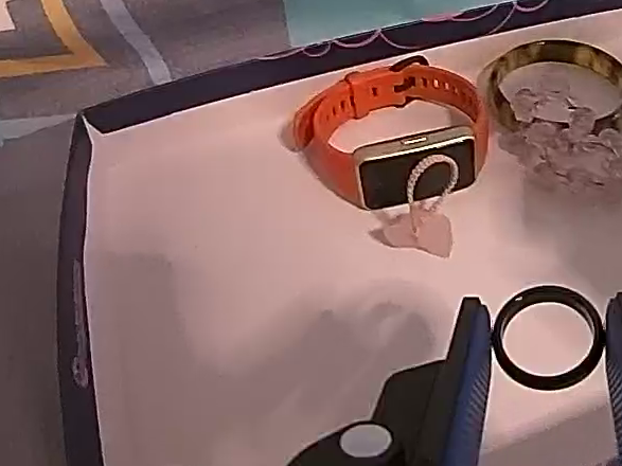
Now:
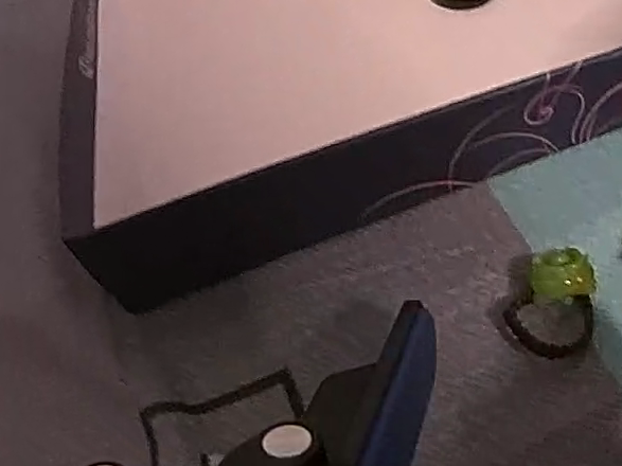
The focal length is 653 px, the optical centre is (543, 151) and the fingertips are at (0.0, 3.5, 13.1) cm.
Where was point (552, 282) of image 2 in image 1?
out of view
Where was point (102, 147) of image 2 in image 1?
[108, 454]
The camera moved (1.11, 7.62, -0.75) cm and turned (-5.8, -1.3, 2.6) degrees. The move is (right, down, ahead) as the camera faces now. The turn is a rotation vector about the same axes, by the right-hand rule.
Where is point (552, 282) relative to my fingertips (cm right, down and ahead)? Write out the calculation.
In image 1: out of view, so can't triangulate
Estimated depth ≈ 14.0 cm
Right of the camera = (x − centre x) × depth ÷ focal length = (552 − 543) × 14.0 ÷ 653 = 0.2 cm
Down from the camera = (y − centre y) × depth ÷ focal length = (282 − 151) × 14.0 ÷ 653 = 2.8 cm
From the fingertips = (right, down, depth) − fingertips = (0.2, 2.8, 14.0) − (0.0, 3.5, 13.1) = (0.2, -0.7, 0.9) cm
Between the fingers? maybe
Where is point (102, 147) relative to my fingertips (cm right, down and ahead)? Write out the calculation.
In image 1: (108, 454)
Lens distortion: too large to triangulate
Estimated depth ≈ 15.5 cm
Right of the camera ≈ -12.6 cm
Down from the camera ≈ -0.1 cm
From the fingertips = (right, down, depth) − fingertips = (-12.6, -0.1, 15.5) − (0.0, 3.5, 13.1) = (-12.6, -3.6, 2.4) cm
Between the fingers? no
